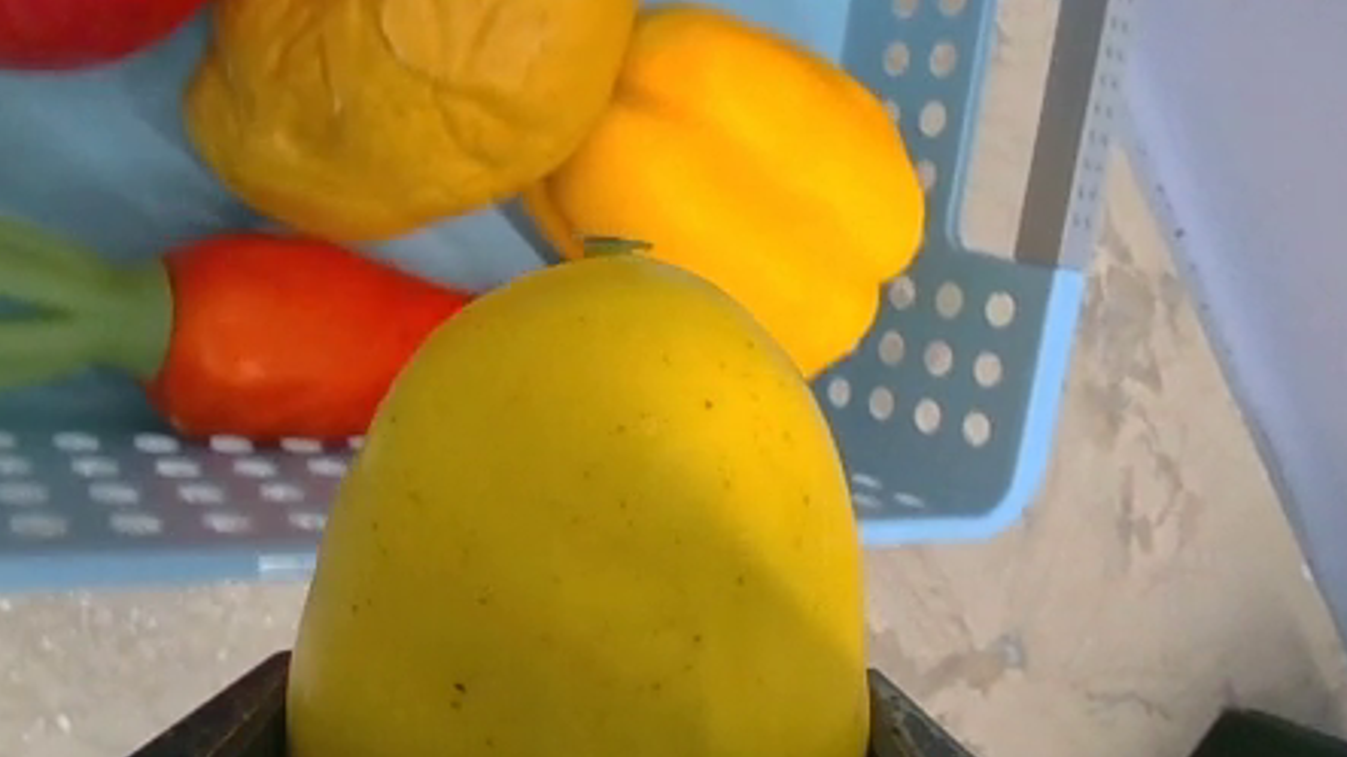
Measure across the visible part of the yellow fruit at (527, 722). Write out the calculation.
Actual size: about 5.0 cm
Endpoints: (290, 722), (868, 722)
Apparent size = 868 - 290 = 578 px
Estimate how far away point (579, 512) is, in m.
0.10
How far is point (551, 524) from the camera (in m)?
0.10
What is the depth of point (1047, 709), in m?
0.49
